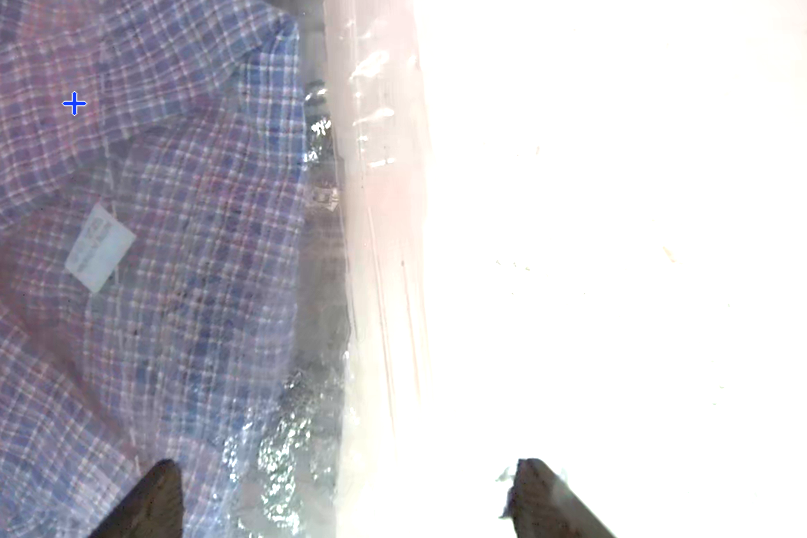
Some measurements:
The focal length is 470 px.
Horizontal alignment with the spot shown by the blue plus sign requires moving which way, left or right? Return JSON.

{"estimate": "left"}

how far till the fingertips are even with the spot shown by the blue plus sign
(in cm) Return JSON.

{"estimate_cm": 8.7}

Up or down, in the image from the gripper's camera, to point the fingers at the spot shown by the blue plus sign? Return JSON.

{"estimate": "up"}

